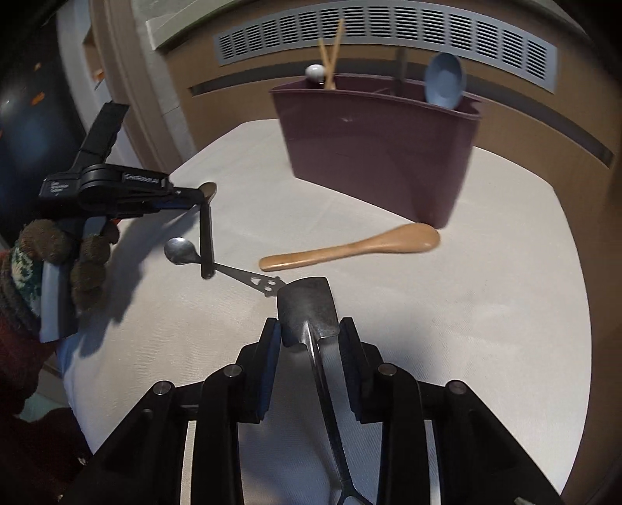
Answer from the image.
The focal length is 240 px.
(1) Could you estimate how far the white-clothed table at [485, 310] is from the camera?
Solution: 13.2 cm
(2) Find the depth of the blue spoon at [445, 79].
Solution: 13.2 cm
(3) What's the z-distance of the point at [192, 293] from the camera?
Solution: 17.7 cm
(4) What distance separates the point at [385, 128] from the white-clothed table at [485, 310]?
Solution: 14.7 cm
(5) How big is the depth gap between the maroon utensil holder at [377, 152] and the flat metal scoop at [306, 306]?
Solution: 3.0 cm
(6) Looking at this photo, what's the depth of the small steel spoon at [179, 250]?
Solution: 20.9 cm
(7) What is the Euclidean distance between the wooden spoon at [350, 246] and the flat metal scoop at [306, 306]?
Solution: 6.5 cm
